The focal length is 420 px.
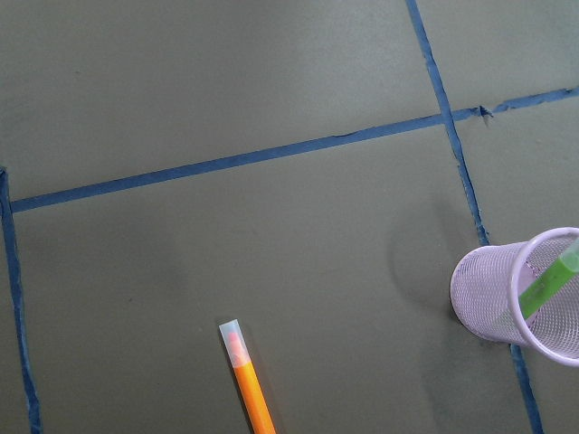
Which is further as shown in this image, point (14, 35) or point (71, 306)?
point (14, 35)

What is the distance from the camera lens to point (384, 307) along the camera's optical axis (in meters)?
0.364

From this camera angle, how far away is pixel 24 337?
0.340 m

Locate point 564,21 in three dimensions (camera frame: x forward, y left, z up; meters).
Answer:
(0.421, -0.277, 0.200)

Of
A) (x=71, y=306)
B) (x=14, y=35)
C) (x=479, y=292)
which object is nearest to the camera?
(x=479, y=292)

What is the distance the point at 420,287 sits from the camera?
36.9cm

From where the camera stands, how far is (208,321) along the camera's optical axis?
1.157 ft

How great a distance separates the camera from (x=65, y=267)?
35.2cm

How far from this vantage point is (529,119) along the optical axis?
0.401m

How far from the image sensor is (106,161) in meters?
0.368

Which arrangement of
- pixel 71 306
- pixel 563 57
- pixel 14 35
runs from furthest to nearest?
1. pixel 563 57
2. pixel 14 35
3. pixel 71 306

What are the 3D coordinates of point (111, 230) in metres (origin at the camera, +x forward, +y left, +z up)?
(0.359, 0.152, -0.009)

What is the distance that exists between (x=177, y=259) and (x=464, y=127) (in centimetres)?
28.9

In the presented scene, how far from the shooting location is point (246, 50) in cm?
39.3

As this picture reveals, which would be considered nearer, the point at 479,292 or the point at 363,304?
the point at 479,292

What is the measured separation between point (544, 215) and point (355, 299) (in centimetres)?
19.4

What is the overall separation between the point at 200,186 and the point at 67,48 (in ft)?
0.584

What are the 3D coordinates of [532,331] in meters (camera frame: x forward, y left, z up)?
(0.345, -0.199, -0.092)

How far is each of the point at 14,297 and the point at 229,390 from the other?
0.192m

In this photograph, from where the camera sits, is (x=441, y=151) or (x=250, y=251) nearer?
(x=250, y=251)

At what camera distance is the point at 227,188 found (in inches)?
14.63

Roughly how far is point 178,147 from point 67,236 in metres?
0.120

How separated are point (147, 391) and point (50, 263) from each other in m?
0.134
